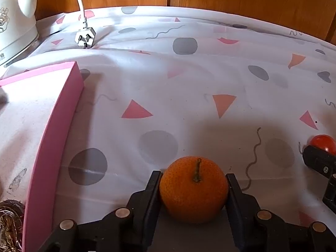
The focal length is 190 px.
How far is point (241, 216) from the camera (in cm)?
7.7
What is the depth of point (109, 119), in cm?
14.7
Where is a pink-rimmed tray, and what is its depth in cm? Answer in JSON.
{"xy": [53, 135], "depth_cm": 10.4}
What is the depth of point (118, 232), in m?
0.063
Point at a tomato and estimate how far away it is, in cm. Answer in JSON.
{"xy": [323, 143], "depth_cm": 14.1}
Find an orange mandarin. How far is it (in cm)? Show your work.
Pixel: (193, 189)
Edges: (160, 179), (226, 200)
Span in the image = sqrt((226 - 160)^2 + (200 - 179)^2) = 69 px
Physical span: about 3.6 cm
Depth = focal length * physical span / span in the image = 190 * 3.6 / 69 = 9.9 cm
